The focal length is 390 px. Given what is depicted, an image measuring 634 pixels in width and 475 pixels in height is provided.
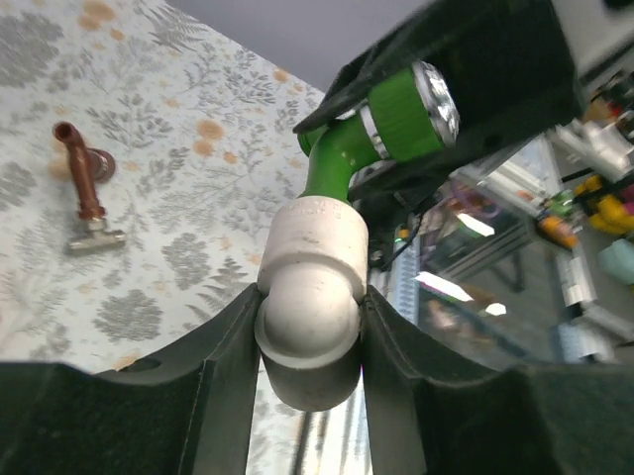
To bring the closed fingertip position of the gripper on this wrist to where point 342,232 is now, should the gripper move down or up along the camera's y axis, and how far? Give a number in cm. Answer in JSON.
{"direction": "up", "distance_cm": 2.2}

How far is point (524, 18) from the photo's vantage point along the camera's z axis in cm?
17.2

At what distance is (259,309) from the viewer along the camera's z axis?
4.69 inches

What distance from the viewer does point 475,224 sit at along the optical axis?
0.765m

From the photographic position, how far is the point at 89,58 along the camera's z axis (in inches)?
21.04

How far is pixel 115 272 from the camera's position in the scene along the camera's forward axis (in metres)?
0.405

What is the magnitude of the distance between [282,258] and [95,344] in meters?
0.330

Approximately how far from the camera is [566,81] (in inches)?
6.69

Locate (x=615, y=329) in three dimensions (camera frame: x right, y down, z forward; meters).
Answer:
(0.599, 0.175, 0.769)

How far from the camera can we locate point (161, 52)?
606 mm

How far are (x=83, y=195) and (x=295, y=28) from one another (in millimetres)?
523

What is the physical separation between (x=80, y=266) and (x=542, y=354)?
0.703 metres

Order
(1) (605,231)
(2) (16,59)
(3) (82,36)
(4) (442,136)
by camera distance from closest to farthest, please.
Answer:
(4) (442,136) < (2) (16,59) < (3) (82,36) < (1) (605,231)

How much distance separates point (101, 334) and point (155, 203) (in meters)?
0.169

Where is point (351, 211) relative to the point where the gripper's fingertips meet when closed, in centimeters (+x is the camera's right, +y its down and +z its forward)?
(1.5, -3.0, -1.2)

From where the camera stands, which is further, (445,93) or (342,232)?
(445,93)

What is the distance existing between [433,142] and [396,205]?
40.9 centimetres

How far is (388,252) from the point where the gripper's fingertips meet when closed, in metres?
0.453

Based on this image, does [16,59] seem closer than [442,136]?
No

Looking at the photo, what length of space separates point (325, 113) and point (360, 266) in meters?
0.082

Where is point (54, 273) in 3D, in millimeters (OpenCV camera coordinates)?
(-263, 31, 379)

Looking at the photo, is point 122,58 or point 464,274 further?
point 464,274

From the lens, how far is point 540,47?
172 mm

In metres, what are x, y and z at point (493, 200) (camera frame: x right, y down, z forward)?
(0.384, -0.093, 0.843)

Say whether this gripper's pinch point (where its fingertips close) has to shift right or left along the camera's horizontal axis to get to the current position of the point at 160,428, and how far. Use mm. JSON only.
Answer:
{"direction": "left", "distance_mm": 19}

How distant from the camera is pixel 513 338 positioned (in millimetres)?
642

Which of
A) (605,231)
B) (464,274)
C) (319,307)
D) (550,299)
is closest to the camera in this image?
(319,307)
